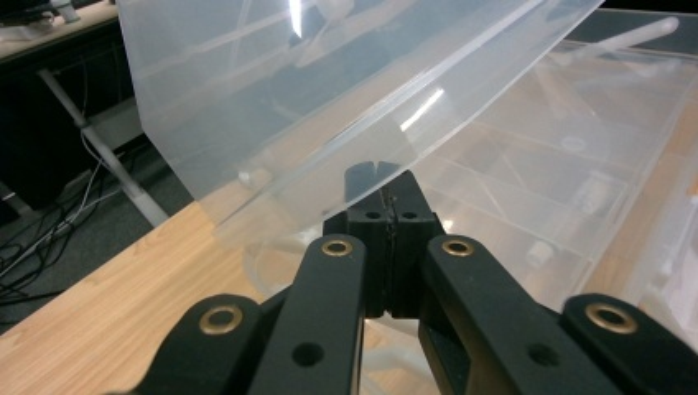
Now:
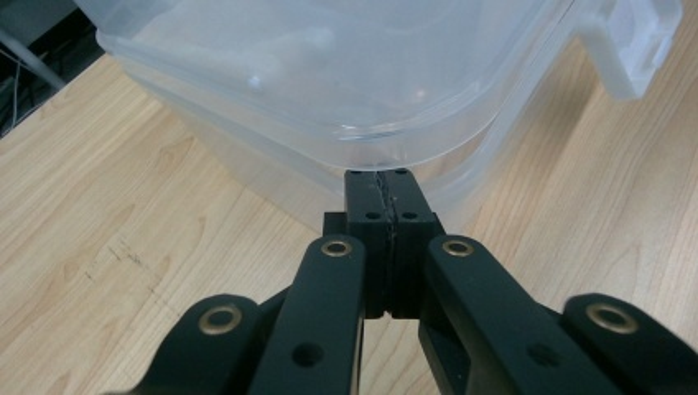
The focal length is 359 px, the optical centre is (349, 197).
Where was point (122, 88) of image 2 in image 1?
[208, 235]
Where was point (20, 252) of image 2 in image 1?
out of view
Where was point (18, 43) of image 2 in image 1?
[107, 148]
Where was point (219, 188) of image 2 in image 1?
hidden
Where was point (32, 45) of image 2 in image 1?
[116, 149]
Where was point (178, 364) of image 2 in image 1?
on the gripper
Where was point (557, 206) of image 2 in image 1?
out of view
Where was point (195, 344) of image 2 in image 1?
on the gripper
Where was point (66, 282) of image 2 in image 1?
out of view
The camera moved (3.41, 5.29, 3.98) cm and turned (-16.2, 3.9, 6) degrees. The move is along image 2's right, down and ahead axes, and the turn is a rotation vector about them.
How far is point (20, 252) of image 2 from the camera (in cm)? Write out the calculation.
In image 1: out of view, so can't triangulate
Estimated depth: about 25.7 cm
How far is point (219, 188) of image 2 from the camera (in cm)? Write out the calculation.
In image 1: hidden, so can't triangulate
Estimated depth: about 25.2 cm
